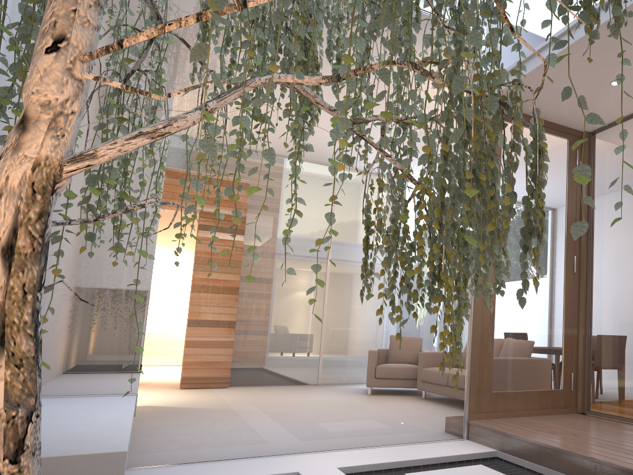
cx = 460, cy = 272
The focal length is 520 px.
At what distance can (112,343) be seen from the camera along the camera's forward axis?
2.75m

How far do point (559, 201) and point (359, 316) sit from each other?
2.02 metres

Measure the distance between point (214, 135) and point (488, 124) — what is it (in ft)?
2.42

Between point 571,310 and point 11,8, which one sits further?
point 571,310

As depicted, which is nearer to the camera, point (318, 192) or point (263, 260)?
point (263, 260)

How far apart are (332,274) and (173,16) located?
69.8 inches

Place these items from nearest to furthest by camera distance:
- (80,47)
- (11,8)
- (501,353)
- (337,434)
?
(80,47) → (11,8) → (337,434) → (501,353)

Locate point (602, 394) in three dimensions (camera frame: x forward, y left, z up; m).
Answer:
(4.23, -1.16, -0.99)

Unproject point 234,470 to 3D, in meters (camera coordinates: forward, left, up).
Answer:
(2.80, 1.21, -1.06)

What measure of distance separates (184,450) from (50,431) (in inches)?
46.4

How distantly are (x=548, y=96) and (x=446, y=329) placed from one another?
10.2 ft

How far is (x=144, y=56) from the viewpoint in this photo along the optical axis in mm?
1525

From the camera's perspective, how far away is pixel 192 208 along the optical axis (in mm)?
1286

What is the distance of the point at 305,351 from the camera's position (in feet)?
10.7

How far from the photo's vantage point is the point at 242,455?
9.95 feet

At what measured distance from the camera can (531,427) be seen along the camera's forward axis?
3.63 meters

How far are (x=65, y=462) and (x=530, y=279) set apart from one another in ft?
10.7

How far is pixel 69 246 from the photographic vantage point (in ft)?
8.82

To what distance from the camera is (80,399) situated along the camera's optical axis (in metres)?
2.56

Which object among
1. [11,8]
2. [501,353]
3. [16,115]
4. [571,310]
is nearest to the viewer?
[16,115]

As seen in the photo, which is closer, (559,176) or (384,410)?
(384,410)

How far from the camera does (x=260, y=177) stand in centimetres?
321

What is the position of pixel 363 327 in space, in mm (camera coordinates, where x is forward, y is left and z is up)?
(3473, 655, -366)
